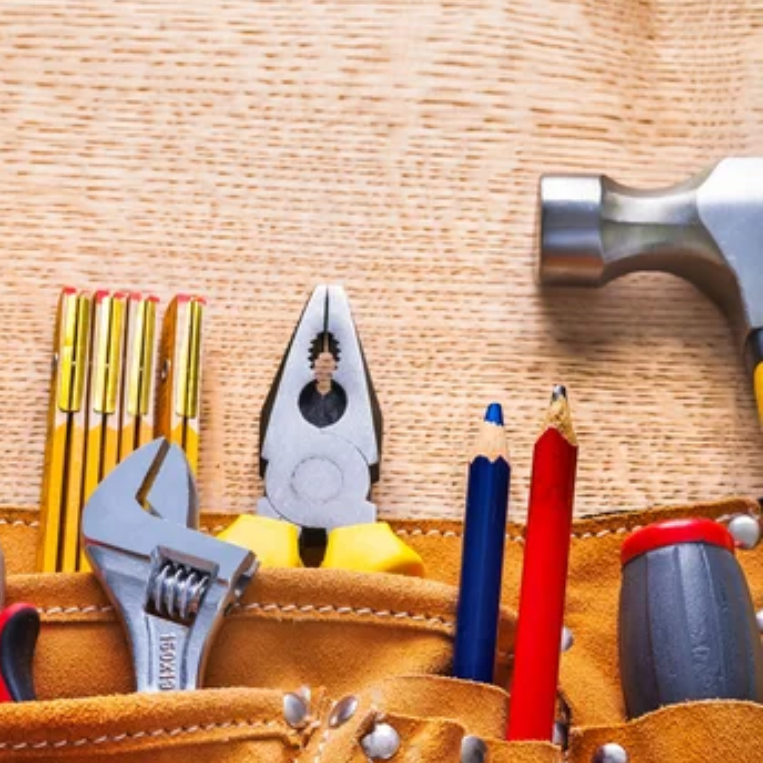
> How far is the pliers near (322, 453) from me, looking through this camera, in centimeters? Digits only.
59.6
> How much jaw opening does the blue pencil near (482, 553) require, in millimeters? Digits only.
9
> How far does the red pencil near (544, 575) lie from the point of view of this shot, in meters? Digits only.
0.549
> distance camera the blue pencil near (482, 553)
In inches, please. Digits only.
22.3
